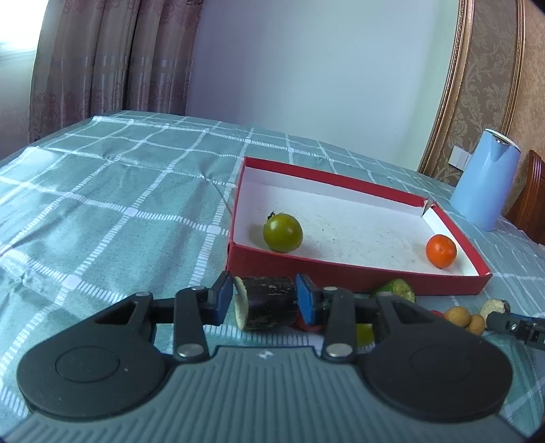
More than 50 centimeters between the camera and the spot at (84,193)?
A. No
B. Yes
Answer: A
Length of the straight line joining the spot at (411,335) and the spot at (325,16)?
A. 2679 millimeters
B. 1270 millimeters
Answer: B
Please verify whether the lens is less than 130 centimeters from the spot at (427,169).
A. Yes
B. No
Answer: A
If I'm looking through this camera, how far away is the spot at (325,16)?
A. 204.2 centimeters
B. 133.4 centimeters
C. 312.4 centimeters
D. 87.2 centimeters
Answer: D
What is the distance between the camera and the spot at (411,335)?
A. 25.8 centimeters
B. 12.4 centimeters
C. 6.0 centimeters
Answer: C
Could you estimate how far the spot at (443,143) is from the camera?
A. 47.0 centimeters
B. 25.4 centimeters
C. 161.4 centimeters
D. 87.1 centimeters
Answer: D
